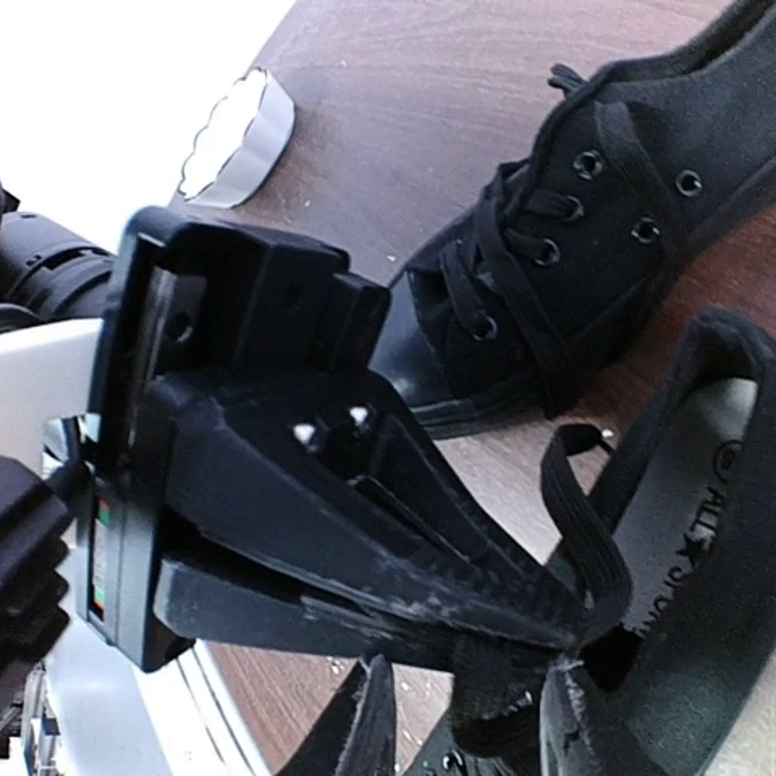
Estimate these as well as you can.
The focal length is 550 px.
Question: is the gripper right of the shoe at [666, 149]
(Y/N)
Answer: N.

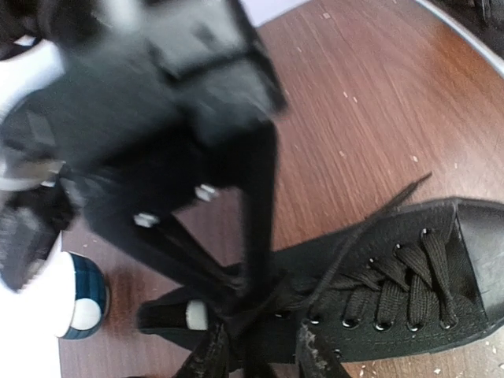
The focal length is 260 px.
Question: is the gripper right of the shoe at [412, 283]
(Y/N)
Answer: N.

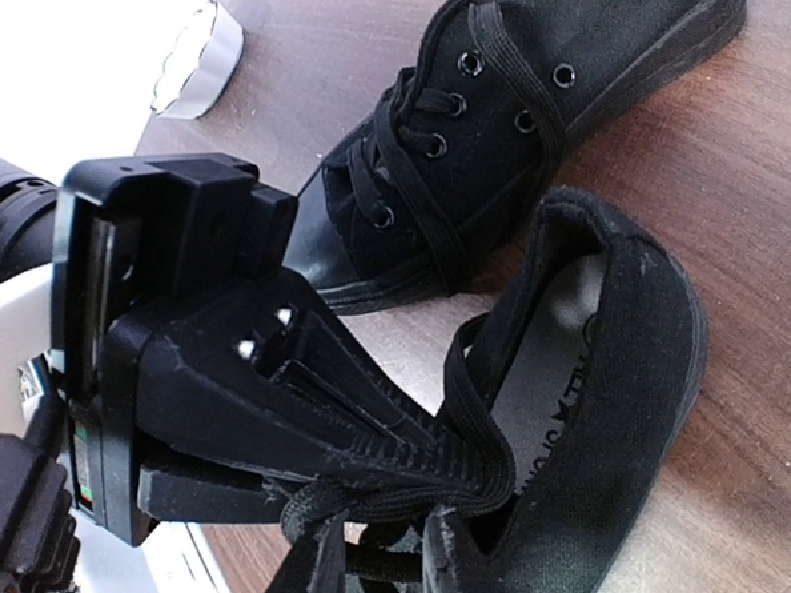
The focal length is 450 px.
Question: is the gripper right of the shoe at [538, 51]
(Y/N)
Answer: N.

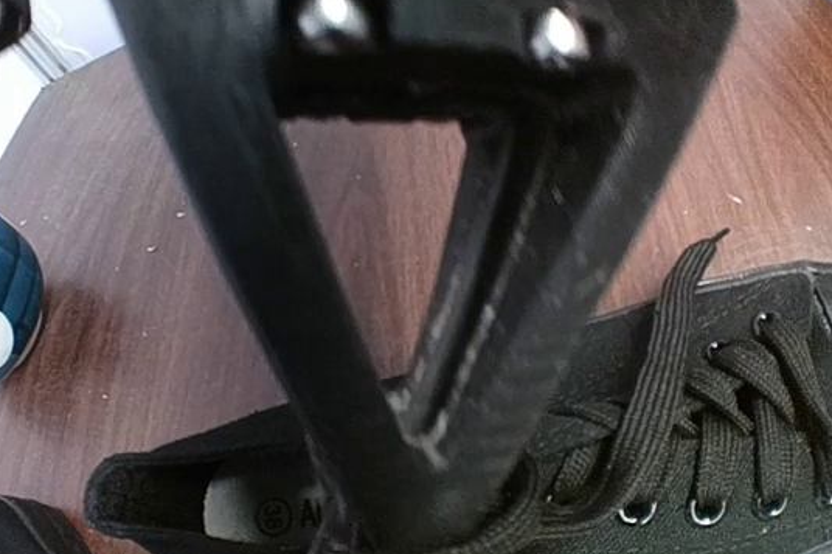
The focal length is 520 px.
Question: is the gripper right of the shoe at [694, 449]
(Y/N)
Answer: N.

